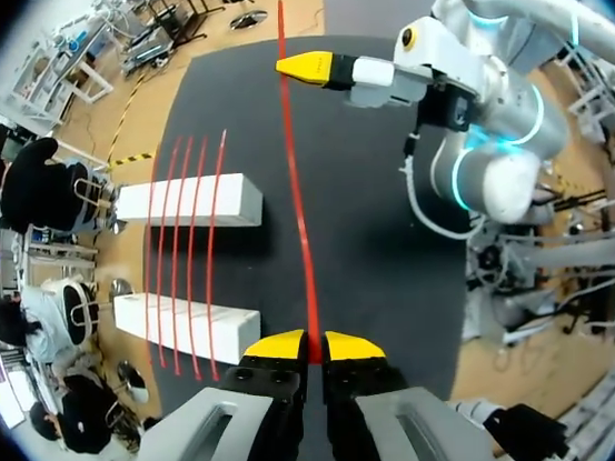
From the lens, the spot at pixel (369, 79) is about 153 millimeters away.
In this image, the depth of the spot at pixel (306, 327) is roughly 398 millimeters.
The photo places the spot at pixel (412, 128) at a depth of 429 millimeters.
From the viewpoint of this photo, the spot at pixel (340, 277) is 405 millimeters away.
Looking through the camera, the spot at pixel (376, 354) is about 76 millimeters away.
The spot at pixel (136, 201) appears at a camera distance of 346 millimeters.
